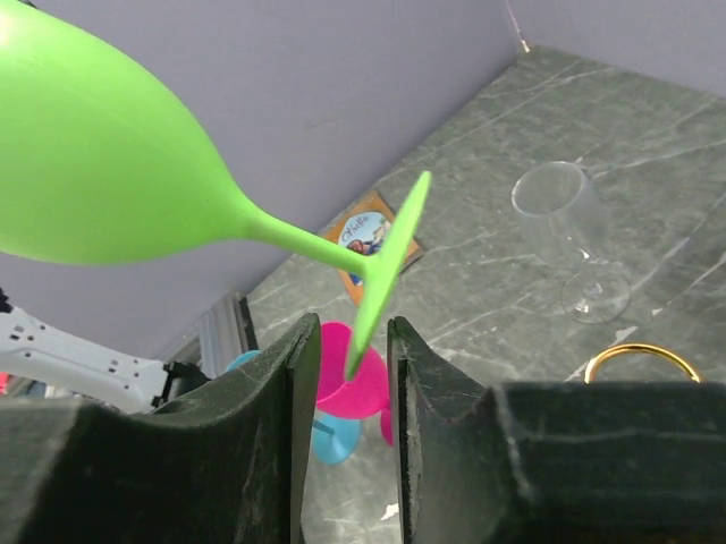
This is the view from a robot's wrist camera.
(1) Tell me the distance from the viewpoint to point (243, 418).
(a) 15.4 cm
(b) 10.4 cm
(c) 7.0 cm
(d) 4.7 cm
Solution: (c)
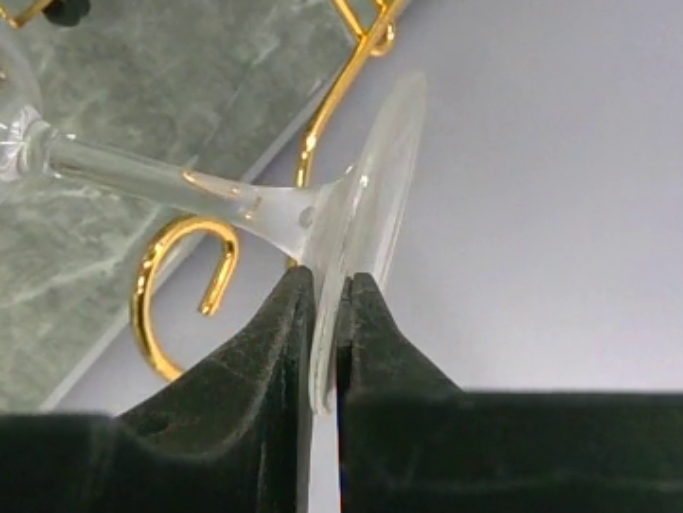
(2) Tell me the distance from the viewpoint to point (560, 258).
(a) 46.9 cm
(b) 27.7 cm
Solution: (a)
